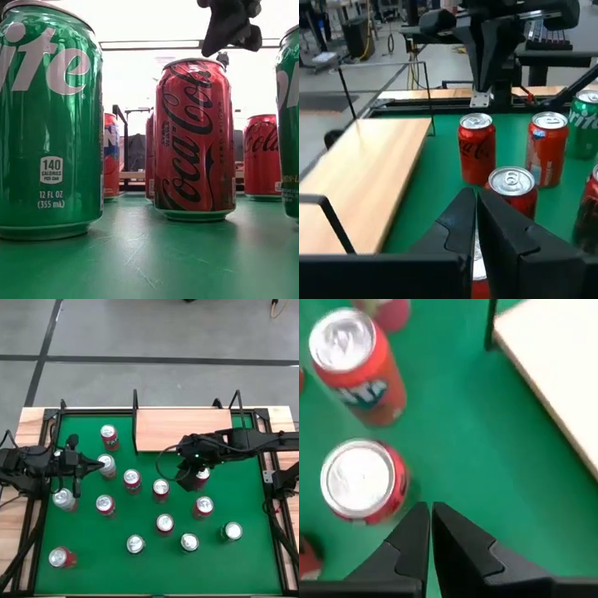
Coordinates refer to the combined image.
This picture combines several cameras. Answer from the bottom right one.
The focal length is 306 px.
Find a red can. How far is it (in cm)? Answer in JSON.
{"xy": [363, 482], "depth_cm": 21.1}
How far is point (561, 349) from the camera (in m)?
0.285
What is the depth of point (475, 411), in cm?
33.4
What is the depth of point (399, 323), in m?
0.359
